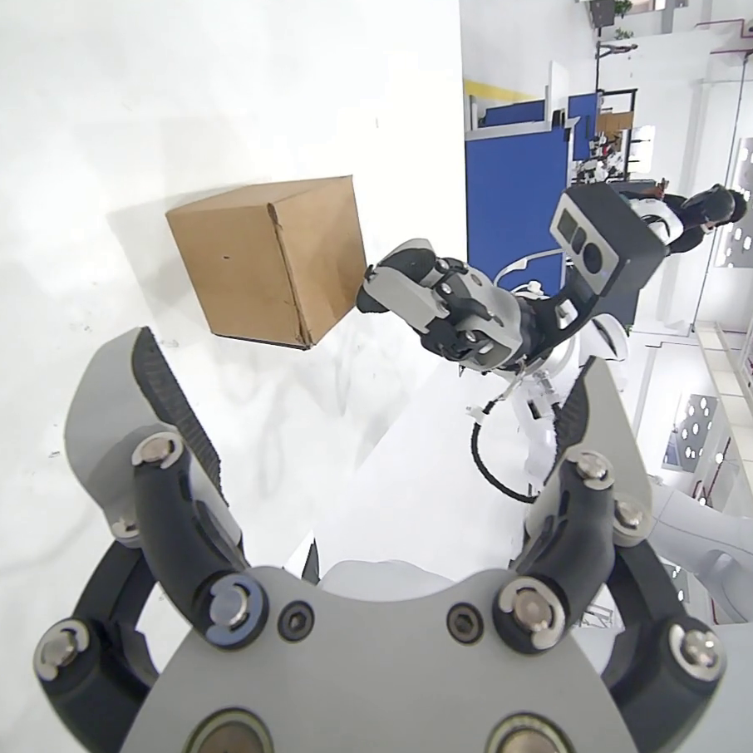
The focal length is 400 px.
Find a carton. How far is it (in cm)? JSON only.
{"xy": [261, 263], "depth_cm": 21.1}
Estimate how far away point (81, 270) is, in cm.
19.1
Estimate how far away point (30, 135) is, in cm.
16.5
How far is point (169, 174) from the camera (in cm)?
22.6
